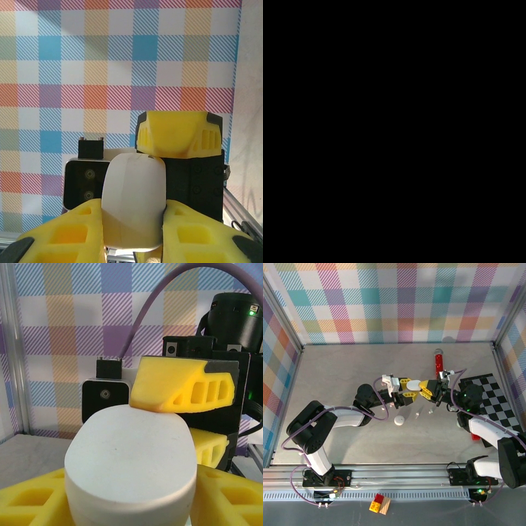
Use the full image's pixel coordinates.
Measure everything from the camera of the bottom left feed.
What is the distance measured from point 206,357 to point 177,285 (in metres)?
0.501

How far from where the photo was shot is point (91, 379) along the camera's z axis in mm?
186

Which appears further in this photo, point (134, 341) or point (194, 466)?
point (134, 341)

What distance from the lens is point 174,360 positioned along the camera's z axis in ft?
0.336

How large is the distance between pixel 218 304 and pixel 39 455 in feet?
1.826

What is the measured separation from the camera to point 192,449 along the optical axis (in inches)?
2.71

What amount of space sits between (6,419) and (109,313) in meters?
0.472

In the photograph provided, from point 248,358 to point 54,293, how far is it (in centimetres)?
64.8

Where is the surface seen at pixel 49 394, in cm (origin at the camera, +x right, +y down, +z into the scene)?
(-27.6, 0.1, 72.8)

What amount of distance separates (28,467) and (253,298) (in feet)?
1.831

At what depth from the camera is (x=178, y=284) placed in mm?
568

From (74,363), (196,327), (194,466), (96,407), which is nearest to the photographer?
(194,466)

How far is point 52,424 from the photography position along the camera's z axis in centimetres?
75.4

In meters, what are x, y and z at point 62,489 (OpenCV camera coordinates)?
(-0.021, 0.029, 0.066)

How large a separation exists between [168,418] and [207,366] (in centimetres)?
3.4

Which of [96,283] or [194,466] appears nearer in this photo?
[194,466]

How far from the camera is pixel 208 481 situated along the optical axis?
6.7cm

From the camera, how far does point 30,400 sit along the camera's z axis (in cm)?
74.6

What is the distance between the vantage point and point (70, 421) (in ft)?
2.422

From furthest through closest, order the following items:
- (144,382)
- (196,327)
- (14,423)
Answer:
(14,423), (196,327), (144,382)

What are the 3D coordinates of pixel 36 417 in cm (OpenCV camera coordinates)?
(-33.2, 8.0, 75.9)

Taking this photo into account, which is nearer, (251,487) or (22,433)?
(251,487)

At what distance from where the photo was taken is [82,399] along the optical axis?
0.600 feet
